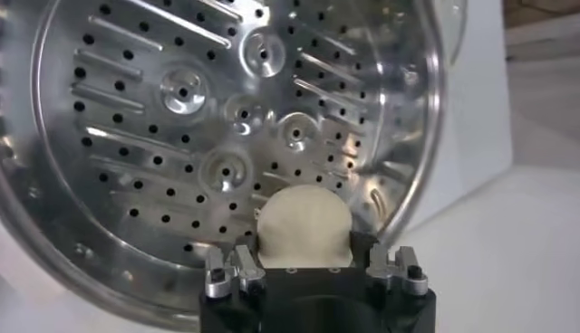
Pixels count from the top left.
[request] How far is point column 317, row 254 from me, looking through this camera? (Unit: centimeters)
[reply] Estimated at 21.8 cm.
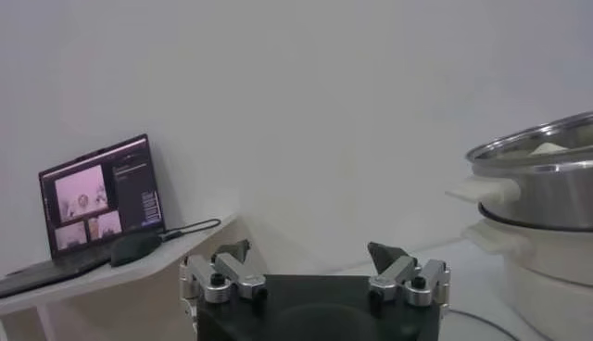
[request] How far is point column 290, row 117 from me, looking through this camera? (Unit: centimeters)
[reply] Estimated at 73.6 cm.
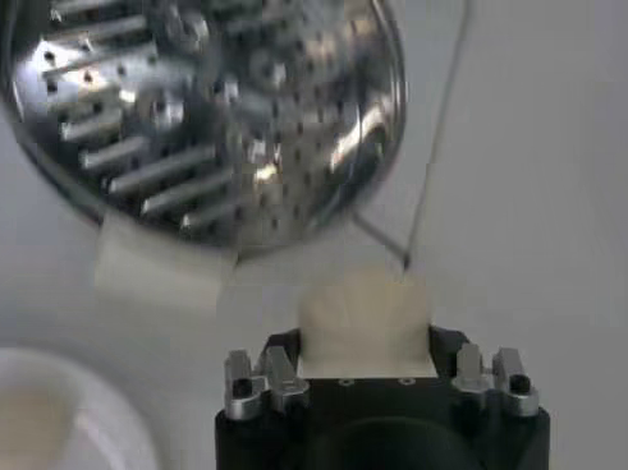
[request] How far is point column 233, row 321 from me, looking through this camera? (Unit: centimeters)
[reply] Estimated at 49.1 cm.
